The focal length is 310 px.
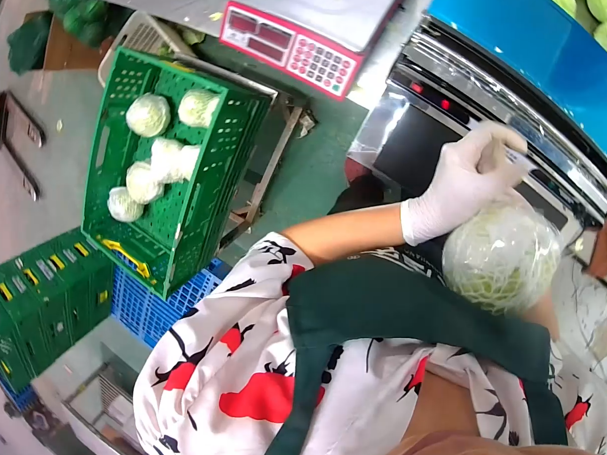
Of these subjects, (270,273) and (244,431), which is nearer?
(244,431)

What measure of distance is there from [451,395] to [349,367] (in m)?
0.083

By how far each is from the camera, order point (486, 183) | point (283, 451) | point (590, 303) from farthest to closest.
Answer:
1. point (590, 303)
2. point (486, 183)
3. point (283, 451)

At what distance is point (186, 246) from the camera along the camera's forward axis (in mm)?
787

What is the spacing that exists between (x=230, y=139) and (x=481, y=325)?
2.147ft

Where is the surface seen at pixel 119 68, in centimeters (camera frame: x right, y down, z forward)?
(-50.7, -41.2, 63.2)

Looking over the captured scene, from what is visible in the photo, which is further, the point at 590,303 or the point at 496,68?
the point at 590,303

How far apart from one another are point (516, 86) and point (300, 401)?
19.16 inches

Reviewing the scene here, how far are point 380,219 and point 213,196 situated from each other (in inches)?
22.18

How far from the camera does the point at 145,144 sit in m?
0.883

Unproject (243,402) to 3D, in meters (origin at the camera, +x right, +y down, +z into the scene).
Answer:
(-0.040, 0.114, 0.172)

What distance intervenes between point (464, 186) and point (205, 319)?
25.0cm

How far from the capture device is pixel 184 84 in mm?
790

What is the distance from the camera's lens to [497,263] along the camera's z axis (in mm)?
222

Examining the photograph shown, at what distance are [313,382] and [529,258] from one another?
0.658 feet

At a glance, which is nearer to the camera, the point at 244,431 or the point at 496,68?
the point at 244,431

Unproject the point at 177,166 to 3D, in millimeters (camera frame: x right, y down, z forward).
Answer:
(-351, -163, 787)

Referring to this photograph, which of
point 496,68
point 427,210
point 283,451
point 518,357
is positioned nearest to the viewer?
point 283,451

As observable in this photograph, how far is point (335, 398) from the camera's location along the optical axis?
0.583 ft

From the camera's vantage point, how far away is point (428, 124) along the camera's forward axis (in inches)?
17.94

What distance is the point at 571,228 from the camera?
16.59 inches

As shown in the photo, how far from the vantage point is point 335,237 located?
344 millimetres

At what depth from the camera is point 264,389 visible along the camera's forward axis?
7.18 inches
